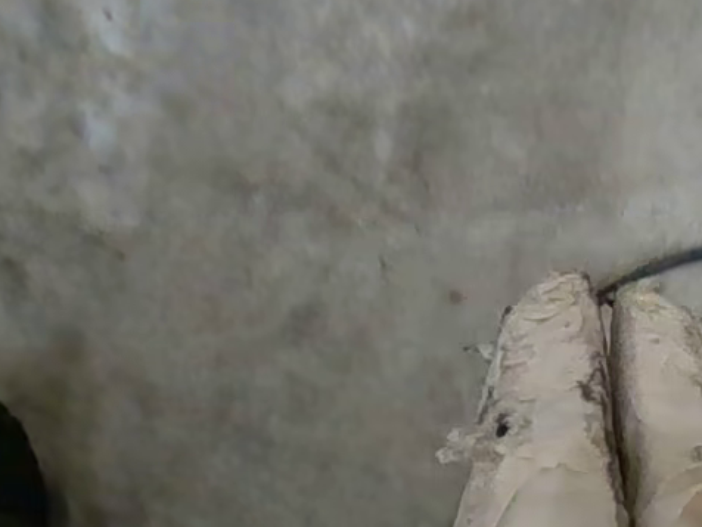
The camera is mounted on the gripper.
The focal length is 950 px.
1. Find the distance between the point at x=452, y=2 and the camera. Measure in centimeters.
Around 46.2 centimeters.
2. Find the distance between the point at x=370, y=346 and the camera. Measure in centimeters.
Around 50.1 centimeters.
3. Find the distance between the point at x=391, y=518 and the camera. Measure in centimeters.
Around 51.5 centimeters.
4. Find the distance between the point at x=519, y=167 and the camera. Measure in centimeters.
Around 46.8 centimeters.
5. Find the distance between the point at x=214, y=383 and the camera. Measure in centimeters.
Around 52.4 centimeters.
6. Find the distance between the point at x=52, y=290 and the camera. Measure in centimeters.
Around 53.4 centimeters.
